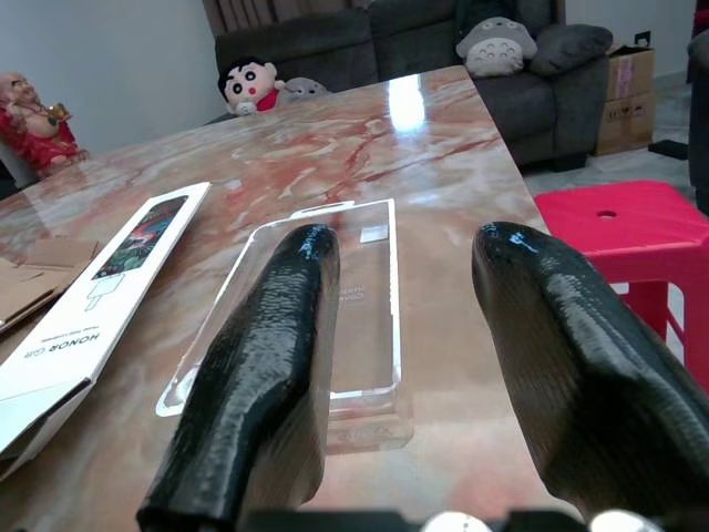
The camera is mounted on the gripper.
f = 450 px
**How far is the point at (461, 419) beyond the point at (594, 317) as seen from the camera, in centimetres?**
Roughly 10.8 cm.

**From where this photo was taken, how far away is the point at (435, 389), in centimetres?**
18.3 cm.

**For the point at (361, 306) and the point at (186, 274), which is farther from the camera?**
the point at (186, 274)

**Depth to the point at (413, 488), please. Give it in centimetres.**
It's roughly 14.9 cm from the lens.

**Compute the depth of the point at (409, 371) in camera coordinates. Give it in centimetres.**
19.5 cm, roughly.

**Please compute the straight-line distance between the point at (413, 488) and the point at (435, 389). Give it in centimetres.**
4.3 cm

